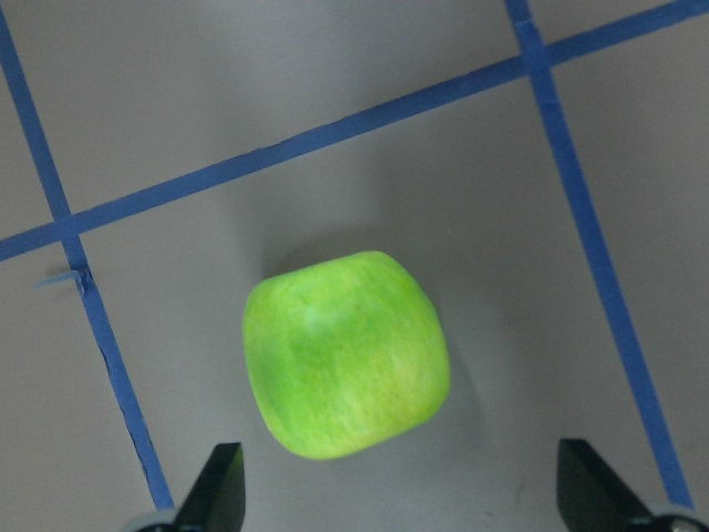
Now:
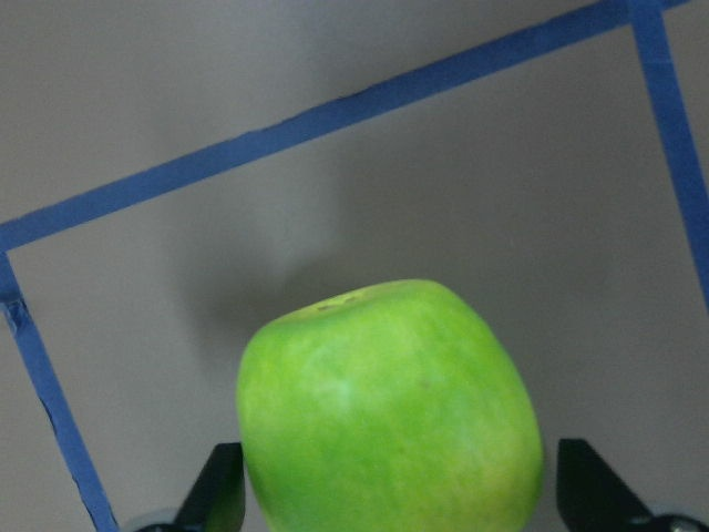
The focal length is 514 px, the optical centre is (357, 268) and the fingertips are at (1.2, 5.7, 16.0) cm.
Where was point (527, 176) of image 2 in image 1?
[459, 182]
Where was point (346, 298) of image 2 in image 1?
[320, 262]
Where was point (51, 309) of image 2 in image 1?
[110, 278]
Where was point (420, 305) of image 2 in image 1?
[362, 261]
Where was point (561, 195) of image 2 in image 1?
[483, 196]
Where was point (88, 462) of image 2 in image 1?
[132, 396]
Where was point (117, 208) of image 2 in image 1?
[167, 201]
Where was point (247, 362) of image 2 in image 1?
[250, 299]
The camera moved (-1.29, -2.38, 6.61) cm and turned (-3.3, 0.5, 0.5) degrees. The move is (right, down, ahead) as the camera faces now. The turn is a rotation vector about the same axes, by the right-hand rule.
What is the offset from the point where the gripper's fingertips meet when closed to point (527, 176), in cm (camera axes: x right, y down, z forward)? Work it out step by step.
In image 1: (459, 182)
Lens distortion: small
Without the rotation = (459, 182) rotated by (3.3, -0.5, -0.5) degrees = (455, 151)
Shift in x = 455 − 527 = -72 px
Pixels from centre = 455 − 357 = 98 px
Depth = (focal length × move right − pixels from centre × move ahead) ÷ shift = (514 × (-1.29) − 98 × 6.61) ÷ (-72) = (-663.06 − 647.78) ÷ (-72) = -1310.84 ÷ (-72) = 18.2 cm
Right of the camera = (x − centre x) × depth ÷ focal length = (527 − 357) × 18.2 ÷ 514 = 6.0 cm
Down from the camera = (y − centre y) × depth ÷ focal length = (176 − 268) × 18.2 ÷ 514 = -3.3 cm
Offset = (right, down, depth) − fingertips = (6.0, -3.3, 18.2) − (1.2, 5.7, 16.0) = (4.8, -9.0, 2.2) cm
Between the fingers? no
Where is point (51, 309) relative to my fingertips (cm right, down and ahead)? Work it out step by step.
In image 1: (110, 278)
Lens distortion: small
Without the rotation = (110, 278) rotated by (3.3, -0.5, -0.5) degrees = (104, 251)
Shift in y = 251 − 309 = -58 px
Pixels from centre = 251 − 268 = -17 px
Depth = (focal length × move down − pixels from centre × move ahead) ÷ shift = (514 × (-2.38) − (-17) × 6.61) ÷ (-58) = (-1223.32 − (-112.37)) ÷ (-58) = -1110.95 ÷ (-58) = 19.2 cm
Right of the camera = (x − centre x) × depth ÷ focal length = (51 − 357) × 19.2 ÷ 514 = -11.4 cm
Down from the camera = (y − centre y) × depth ÷ focal length = (309 − 268) × 19.2 ÷ 514 = 1.5 cm
Offset = (right, down, depth) − fingertips = (-11.4, 1.5, 19.2) − (1.2, 5.7, 16.0) = (-12.6, -4.2, 3.2) cm
Between the fingers? no
